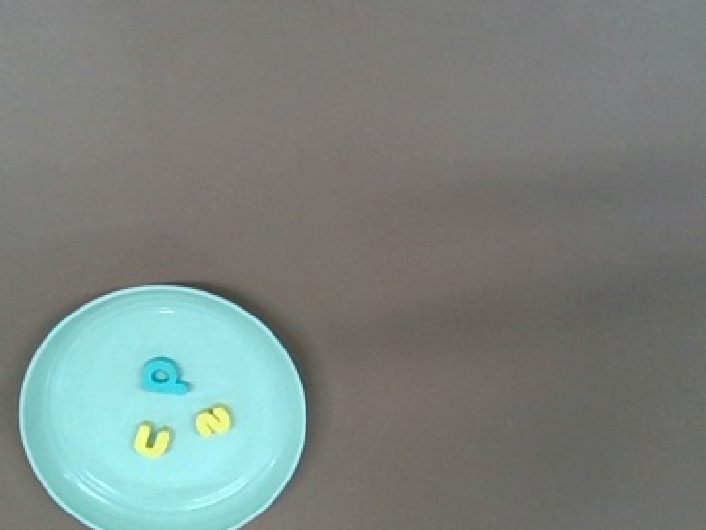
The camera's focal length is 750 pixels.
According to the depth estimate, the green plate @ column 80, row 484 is 52.8 cm from the camera.
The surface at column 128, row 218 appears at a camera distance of 50.0 cm.
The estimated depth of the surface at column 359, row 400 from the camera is 55.4 cm.
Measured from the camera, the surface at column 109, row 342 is 51.2 cm away.
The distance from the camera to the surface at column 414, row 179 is 52.2 cm.
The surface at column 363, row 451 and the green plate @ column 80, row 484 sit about 21.1 cm from each other.
